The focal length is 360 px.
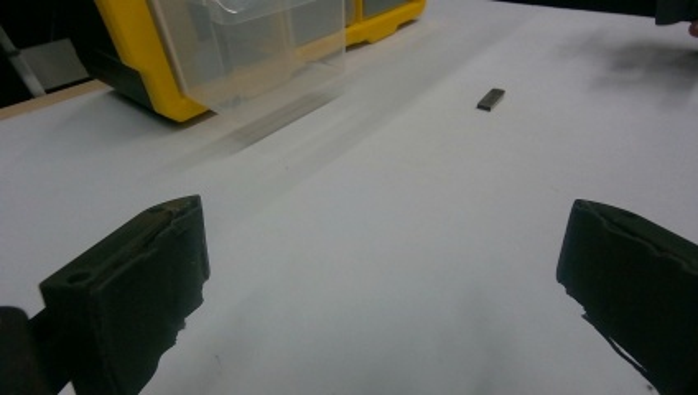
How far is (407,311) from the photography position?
0.522 ft

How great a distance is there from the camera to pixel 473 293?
0.541 ft

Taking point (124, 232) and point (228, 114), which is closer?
point (124, 232)

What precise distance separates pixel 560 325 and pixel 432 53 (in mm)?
333

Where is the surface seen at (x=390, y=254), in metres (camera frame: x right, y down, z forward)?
(0.022, 0.029, 0.185)

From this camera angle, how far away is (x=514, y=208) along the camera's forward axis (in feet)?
0.677

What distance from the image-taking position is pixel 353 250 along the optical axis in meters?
0.188

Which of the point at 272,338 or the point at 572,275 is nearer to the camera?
the point at 572,275

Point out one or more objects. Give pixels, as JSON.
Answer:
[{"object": "clear drawer", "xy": [247, 45]}]

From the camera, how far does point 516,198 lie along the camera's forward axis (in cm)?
21.3

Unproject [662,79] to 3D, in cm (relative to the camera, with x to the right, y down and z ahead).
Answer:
(28.6, -10.8, 32.3)

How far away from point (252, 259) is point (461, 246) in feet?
0.359

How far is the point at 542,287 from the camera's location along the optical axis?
16.6 cm

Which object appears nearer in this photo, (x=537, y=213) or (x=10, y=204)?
(x=537, y=213)

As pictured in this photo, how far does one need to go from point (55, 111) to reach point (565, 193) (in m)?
0.437

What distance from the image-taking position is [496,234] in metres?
0.192

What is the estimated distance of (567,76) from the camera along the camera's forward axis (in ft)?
1.114

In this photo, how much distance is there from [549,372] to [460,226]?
82 millimetres
